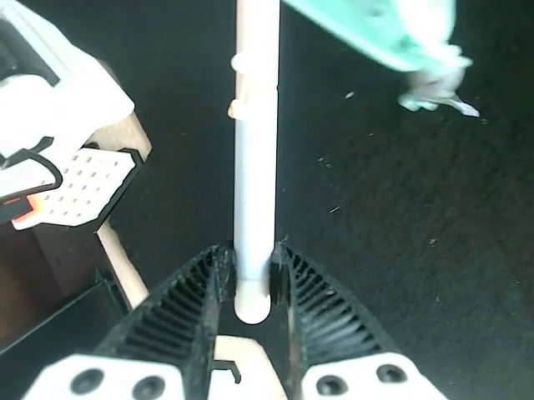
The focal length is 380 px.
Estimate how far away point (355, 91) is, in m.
0.288
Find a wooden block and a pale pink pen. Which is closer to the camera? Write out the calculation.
Wooden block: at (75, 176), depth ≈ 26.4 cm
Pale pink pen: at (256, 142), depth ≈ 12.7 cm
Depths: 12.7 < 26.4
Closer to the camera: pale pink pen
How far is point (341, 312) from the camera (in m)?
0.099
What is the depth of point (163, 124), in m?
0.279
